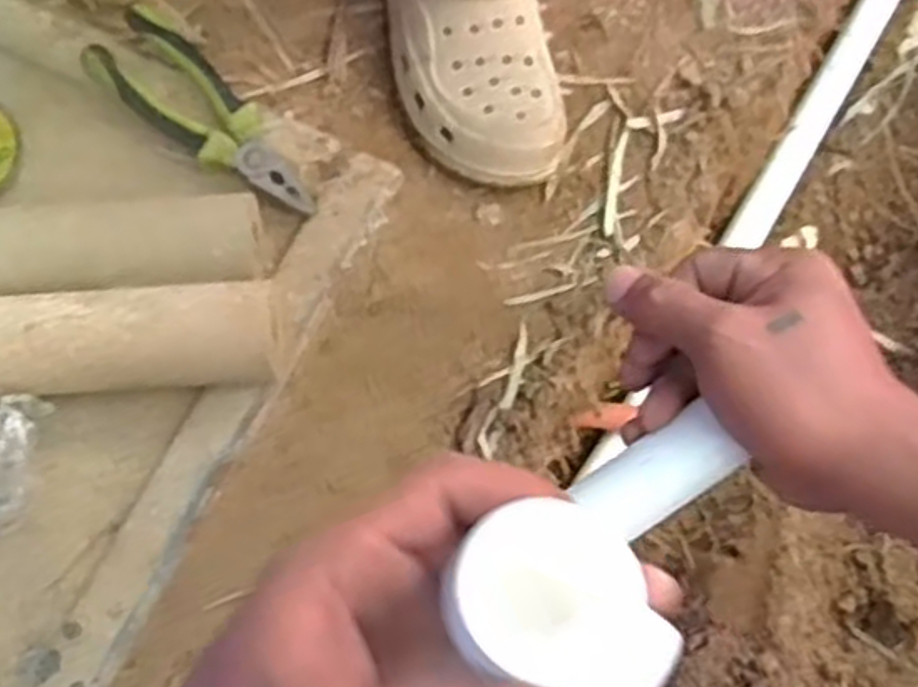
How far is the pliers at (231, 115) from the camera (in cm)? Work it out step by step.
Edges: (100, 44), (295, 214)
Real span across the view ≈ 17.5 cm
Span in pixels = sqrt((295 - 100)^2 + (214 - 44)^2) = 259 px
Focal length ≈ 1080 px
Distance = focal length * real span / span in pixels = 1080 * 17.5 / 259 = 73.0 cm
